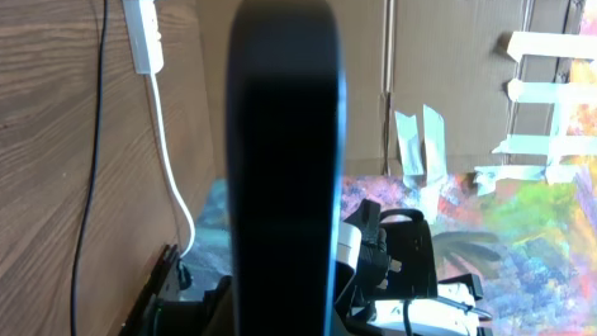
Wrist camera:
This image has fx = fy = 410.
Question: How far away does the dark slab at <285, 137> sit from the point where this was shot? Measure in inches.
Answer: 1.9

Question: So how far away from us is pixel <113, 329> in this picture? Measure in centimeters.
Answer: 48.9

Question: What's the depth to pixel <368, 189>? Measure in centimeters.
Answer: 110.5

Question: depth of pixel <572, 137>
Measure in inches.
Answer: 41.3

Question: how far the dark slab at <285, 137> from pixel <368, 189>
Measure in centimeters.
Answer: 107.4

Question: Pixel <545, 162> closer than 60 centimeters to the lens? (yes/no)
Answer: No

